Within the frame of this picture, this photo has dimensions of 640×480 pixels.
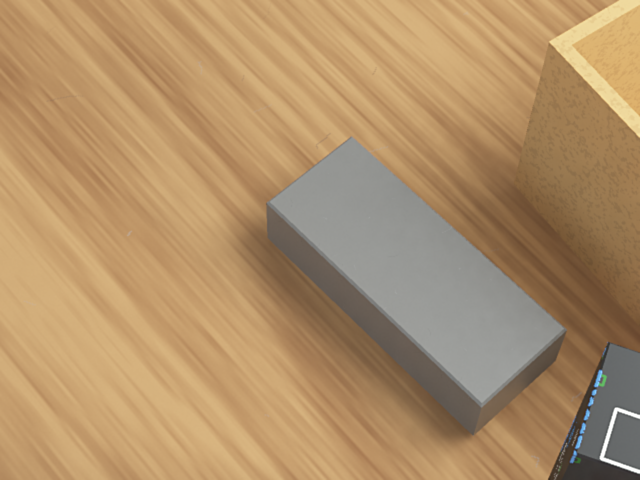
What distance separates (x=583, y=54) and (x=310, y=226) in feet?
0.488

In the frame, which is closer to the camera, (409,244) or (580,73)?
(580,73)

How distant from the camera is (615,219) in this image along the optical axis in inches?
26.47

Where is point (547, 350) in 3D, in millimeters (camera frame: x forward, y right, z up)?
(666, 104, -50)

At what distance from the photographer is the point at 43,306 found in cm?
70.8

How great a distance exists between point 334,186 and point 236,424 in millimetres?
122

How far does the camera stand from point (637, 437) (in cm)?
48.5

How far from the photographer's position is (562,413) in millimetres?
685

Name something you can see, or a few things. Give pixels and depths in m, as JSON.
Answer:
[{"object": "block", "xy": [414, 284], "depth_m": 0.675}]

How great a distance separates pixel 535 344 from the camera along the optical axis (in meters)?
0.661

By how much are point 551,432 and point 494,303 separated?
6.7cm

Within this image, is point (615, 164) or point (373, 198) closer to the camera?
point (615, 164)

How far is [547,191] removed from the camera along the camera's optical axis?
0.717 meters

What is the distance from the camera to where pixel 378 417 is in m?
0.682

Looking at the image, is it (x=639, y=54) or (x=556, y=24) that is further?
(x=556, y=24)

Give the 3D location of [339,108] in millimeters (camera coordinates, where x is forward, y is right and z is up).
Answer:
(766, 10, 69)

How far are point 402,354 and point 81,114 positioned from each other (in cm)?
21.7

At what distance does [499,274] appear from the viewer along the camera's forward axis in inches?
26.70
